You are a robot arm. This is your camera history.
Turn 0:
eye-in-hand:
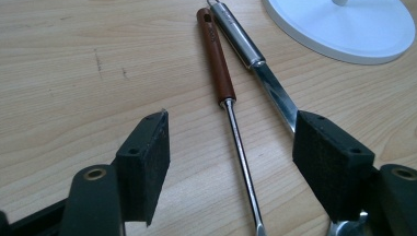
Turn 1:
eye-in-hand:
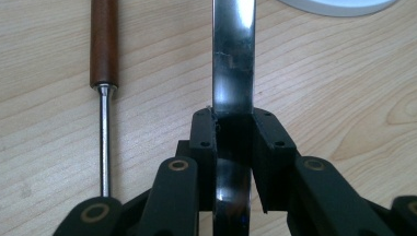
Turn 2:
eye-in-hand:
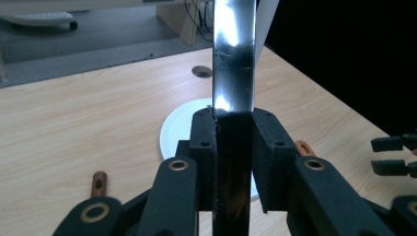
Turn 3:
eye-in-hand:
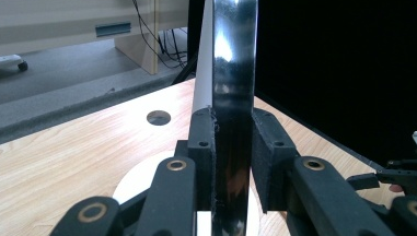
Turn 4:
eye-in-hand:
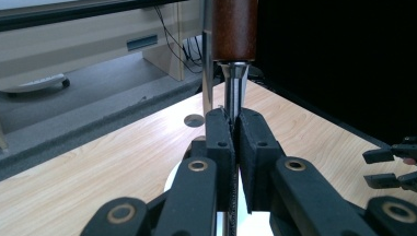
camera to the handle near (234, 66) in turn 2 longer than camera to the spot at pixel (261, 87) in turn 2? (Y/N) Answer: N
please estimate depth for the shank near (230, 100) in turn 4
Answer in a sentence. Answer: In camera coordinates, the shank near (230, 100) in turn 4 has a depth of 10.0 centimetres.
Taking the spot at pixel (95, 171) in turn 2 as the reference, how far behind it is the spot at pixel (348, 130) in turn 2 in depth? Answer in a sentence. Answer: From the camera, the spot at pixel (348, 130) in turn 2 is more distant than the spot at pixel (95, 171) in turn 2 by 15.2 centimetres.
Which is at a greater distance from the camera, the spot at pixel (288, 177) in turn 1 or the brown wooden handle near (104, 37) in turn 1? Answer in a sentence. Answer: Between the spot at pixel (288, 177) in turn 1 and the brown wooden handle near (104, 37) in turn 1, the object deeper in the scene is the brown wooden handle near (104, 37) in turn 1.
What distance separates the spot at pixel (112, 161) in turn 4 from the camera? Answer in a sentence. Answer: In camera coordinates, the spot at pixel (112, 161) in turn 4 has a depth of 46.4 centimetres.
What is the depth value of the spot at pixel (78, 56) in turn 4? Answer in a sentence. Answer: From the lens, the spot at pixel (78, 56) in turn 4 is about 129.2 centimetres away.
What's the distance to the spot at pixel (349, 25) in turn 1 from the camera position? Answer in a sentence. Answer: From the lens, the spot at pixel (349, 25) in turn 1 is about 19.9 centimetres away.
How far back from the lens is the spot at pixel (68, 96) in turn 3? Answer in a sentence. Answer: The estimated depth of the spot at pixel (68, 96) in turn 3 from the camera is 141.2 centimetres.
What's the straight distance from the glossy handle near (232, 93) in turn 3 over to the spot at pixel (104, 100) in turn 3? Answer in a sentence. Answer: The 3D distance between the glossy handle near (232, 93) in turn 3 and the spot at pixel (104, 100) in turn 3 comes to 149.3 centimetres.
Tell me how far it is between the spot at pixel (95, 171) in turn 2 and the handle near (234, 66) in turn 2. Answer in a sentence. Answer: The distance from the spot at pixel (95, 171) in turn 2 to the handle near (234, 66) in turn 2 is 30.5 centimetres.
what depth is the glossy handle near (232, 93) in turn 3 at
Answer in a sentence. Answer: Seen from the camera, the glossy handle near (232, 93) in turn 3 lies at a depth of 9.5 centimetres.
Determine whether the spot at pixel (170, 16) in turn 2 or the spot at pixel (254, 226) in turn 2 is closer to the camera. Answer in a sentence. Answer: Between the spot at pixel (170, 16) in turn 2 and the spot at pixel (254, 226) in turn 2, the one that comes first in depth is the spot at pixel (254, 226) in turn 2.
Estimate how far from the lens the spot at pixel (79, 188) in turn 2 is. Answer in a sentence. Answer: The spot at pixel (79, 188) in turn 2 has a depth from the camera of 30.9 centimetres.
